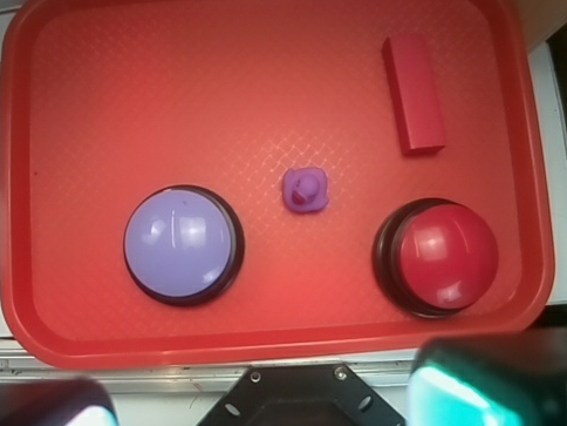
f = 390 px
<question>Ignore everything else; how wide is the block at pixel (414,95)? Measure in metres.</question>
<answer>I'd estimate 0.033 metres.</answer>
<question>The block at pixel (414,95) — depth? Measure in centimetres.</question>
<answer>Roughly 28.5 centimetres.</answer>
